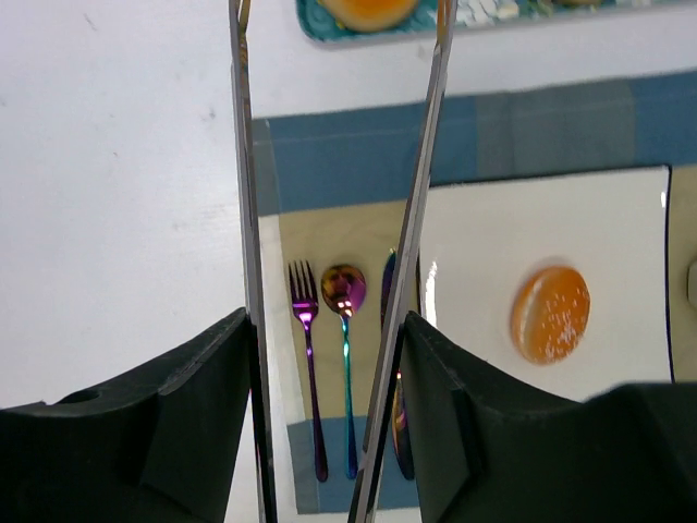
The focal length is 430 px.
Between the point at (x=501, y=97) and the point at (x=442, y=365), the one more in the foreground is the point at (x=442, y=365).
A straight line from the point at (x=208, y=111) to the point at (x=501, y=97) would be 254 mm long.
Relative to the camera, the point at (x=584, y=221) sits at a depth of 360 mm.
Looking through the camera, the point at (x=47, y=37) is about 370 mm away.
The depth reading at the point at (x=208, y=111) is 374 mm.
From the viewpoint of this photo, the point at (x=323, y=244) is 379 mm away.
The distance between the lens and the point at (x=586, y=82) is 359 mm.
